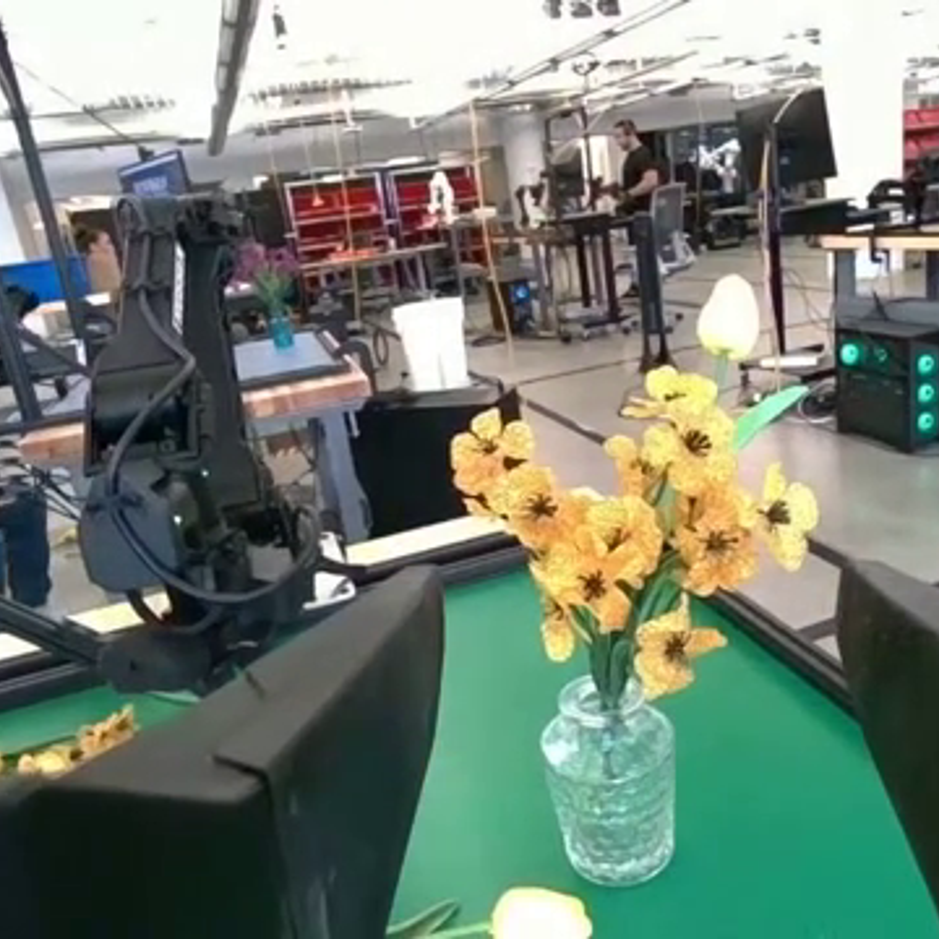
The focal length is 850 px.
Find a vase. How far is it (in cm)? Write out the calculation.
Location: (611, 755)
Opposite edges: (549, 781), (674, 781)
Size in the image = 674 - 549 = 125 px
Physical size ≈ 6.8 cm
Depth = focal length × physical size / size in the image = 850 × 6.8 / 125 = 46.2 cm
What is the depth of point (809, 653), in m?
0.637
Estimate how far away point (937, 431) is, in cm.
353.4
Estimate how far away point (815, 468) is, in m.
3.488
